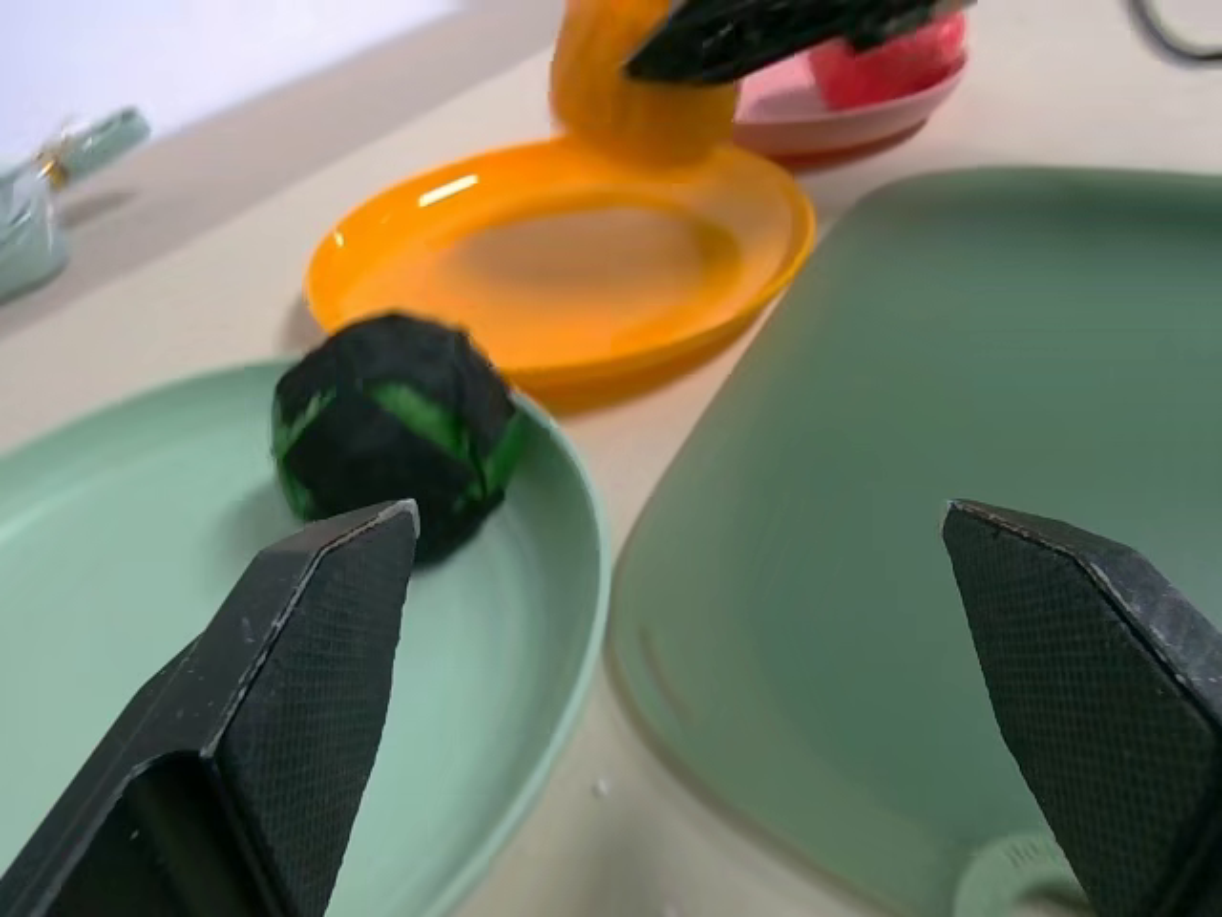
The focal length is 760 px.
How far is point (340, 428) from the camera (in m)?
0.170
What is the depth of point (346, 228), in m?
0.316
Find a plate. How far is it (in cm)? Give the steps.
Location: (592, 272)
Endpoints: (316, 315), (812, 216)
Span in the image = sqrt((812 - 316)^2 + (315 - 216)^2) = 506 px
Actual span: about 18.6 cm
Depth = focal length * actual span / span in the image = 760 * 18.6 / 506 = 27.9 cm
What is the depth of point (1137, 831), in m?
0.066
